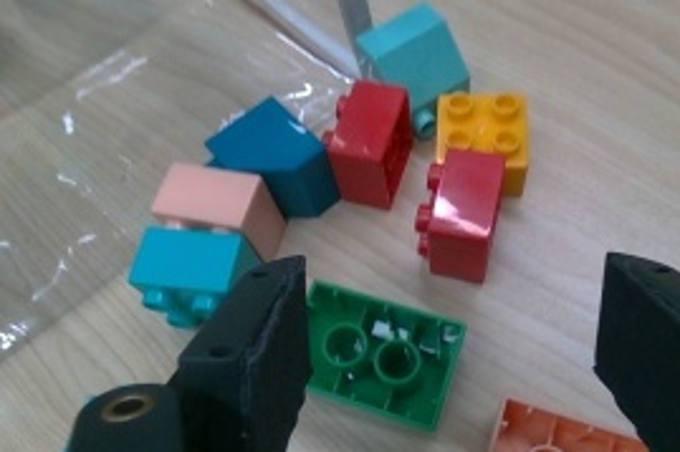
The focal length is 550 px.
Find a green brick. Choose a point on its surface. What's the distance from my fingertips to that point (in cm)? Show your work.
Where the fingertips would meet: at (451, 288), depth ≈ 11.2 cm
Green brick: at (385, 347), depth ≈ 15.5 cm
Ahead = object depth - fingertip depth = 15.5 - 11.2 = 4.3 cm
Right of the fingertips ≈ -1.5 cm
Down from the fingertips ≈ 1.9 cm
Straight-line distance = √(ahead² + right² + down²) = √(4.3² + (-1.5)² + 1.9²) = 4.9 cm
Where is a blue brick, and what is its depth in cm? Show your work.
Position in the image: (266, 147)
Edges: (236, 122), (326, 212)
Span in the image = √((326 - 236)² + (212 - 122)²) = 127 px
Actual span ≈ 4.3 cm
Distance = focal length · actual span / span in the image = 550 · 4.3 / 127 = 18.6 cm
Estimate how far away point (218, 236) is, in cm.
16.6
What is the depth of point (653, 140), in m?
0.208
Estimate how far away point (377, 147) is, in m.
0.176
